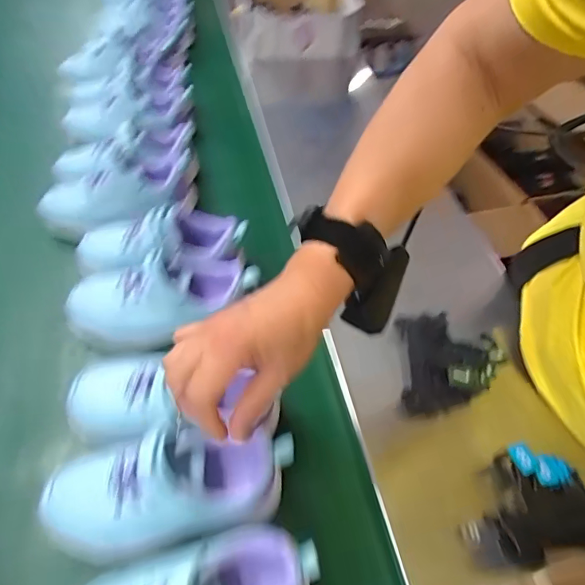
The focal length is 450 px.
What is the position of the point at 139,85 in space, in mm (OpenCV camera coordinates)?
(-247, -335, 731)

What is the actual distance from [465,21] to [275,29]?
709mm

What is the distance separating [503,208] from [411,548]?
1178mm

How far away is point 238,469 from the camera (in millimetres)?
363

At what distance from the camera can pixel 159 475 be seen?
32.9 centimetres

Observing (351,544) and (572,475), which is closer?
(572,475)

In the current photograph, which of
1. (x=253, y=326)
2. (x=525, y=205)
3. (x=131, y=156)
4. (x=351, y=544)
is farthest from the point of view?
(x=525, y=205)

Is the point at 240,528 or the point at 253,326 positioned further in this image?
the point at 240,528

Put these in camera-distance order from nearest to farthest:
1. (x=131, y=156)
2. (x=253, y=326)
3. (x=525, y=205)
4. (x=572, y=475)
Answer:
1. (x=253, y=326)
2. (x=572, y=475)
3. (x=131, y=156)
4. (x=525, y=205)

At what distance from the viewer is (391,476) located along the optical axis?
624mm

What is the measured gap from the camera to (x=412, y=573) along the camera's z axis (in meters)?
0.544

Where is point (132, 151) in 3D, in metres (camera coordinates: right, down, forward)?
(-0.212, -0.187, 0.598)

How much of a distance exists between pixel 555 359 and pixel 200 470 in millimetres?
317

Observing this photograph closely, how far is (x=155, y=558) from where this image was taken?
1.137 ft

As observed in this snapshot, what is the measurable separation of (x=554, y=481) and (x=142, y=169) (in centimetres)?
56.6

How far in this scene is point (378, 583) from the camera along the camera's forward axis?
1.415ft

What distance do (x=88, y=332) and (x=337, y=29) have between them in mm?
769

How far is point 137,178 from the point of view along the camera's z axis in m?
0.574

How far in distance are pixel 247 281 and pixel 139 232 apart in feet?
0.478

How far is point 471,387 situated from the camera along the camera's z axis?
43.9 cm

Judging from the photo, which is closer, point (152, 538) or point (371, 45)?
point (152, 538)

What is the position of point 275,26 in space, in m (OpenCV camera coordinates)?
(-0.034, -0.521, 0.886)

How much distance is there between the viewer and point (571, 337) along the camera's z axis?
1.227 ft
